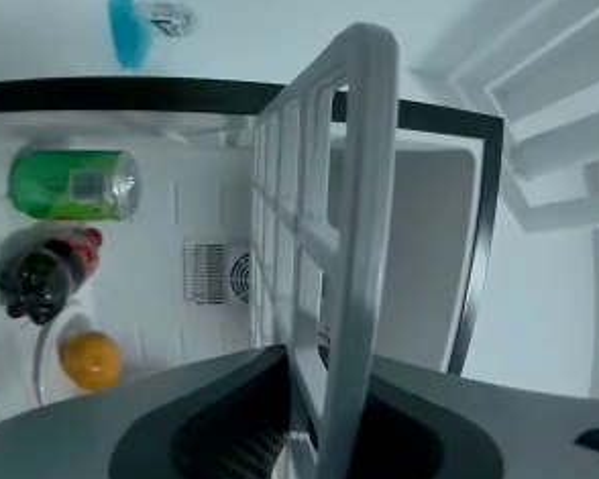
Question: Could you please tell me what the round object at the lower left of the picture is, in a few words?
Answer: An orange fruit, probably an orange.

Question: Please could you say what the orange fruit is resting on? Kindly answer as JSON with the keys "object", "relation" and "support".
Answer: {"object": "orange fruit", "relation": "on", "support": "white dish"}

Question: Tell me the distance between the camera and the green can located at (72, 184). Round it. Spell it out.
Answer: Eight inches

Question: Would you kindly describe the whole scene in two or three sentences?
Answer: A gripper is holding a white plastic grid or rack in front of what looks like the open inside of a small fridge with a dark rim. On the left are a green can, a dark bottle with a red top and an orange fruit on a white dish. Near the top left, outside the dark rim, there is a blue item beside a clear one.

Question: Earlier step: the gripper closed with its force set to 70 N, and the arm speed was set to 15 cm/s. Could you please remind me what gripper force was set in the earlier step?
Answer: The gripper force was set to 70 N.

